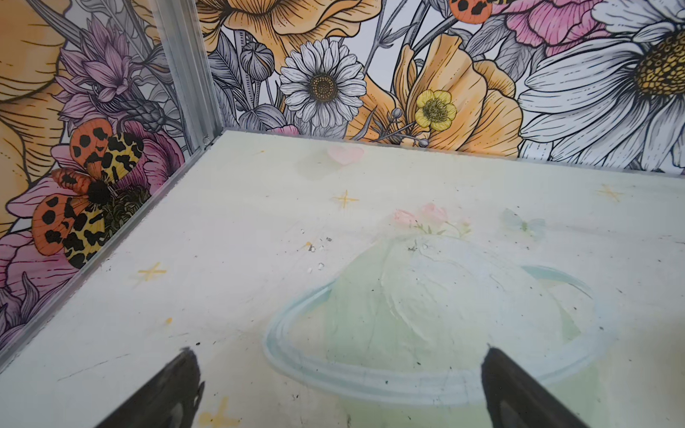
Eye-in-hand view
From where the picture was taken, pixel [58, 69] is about 26.8 cm away.
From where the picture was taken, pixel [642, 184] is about 37.5 cm away.
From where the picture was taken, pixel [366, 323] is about 22.6 cm away.
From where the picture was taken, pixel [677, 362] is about 21.1 cm away.
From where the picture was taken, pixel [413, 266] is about 26.7 cm away.
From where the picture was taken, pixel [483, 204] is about 33.5 cm away.
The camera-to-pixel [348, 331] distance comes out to 22.2 cm.
